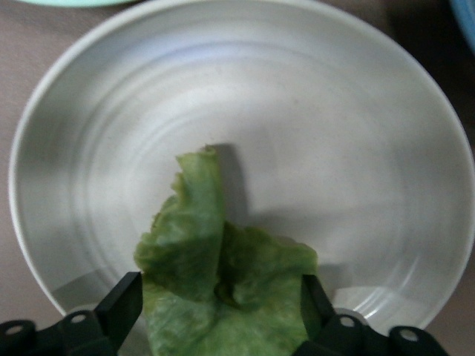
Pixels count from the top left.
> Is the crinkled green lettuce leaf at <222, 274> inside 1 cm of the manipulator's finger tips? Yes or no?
No.
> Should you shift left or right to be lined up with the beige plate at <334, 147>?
Right.
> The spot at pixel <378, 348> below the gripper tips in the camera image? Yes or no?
Yes.
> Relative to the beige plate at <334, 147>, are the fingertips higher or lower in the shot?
Lower.
